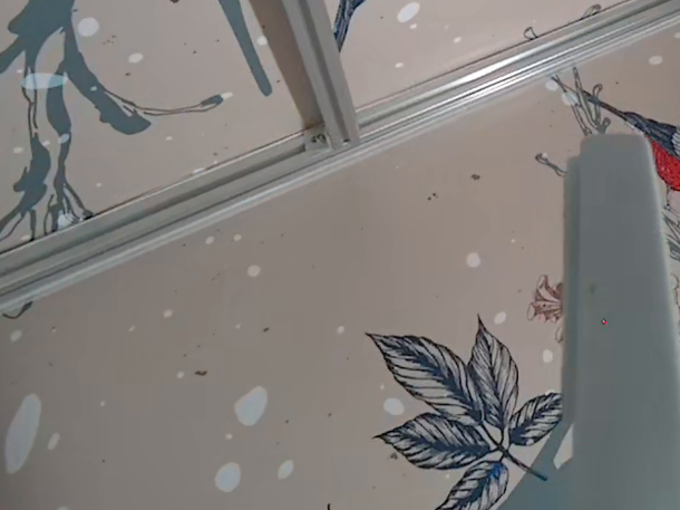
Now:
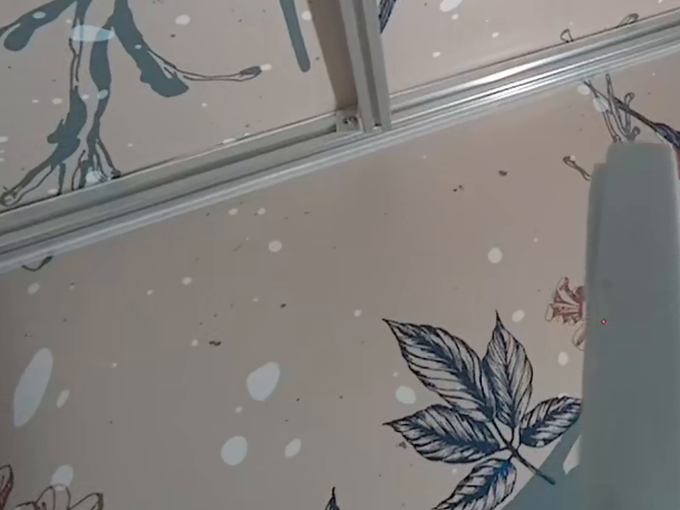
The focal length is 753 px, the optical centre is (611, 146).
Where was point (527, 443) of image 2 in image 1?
[517, 442]
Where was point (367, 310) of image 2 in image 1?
[350, 326]
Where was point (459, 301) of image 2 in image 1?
[441, 309]
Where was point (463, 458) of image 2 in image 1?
[454, 462]
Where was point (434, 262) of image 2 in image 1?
[413, 272]
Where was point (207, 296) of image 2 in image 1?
[190, 327]
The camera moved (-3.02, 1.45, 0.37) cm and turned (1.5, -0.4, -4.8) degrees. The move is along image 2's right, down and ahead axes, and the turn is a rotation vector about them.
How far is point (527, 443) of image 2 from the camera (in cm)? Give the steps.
Match in image 1: (517, 442)
Lens distortion: small, but non-square pixels can throw off triangulation
Depth by eye ~ 73.6 cm
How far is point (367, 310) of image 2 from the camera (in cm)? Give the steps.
Match in image 1: (350, 326)
Lens distortion: small, but non-square pixels can throw off triangulation
Depth by eye ~ 77.7 cm
